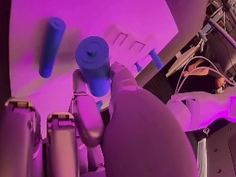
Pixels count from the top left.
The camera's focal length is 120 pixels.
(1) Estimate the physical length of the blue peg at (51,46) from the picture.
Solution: ~4.8 cm
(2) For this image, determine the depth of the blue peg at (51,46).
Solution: ~8.5 cm
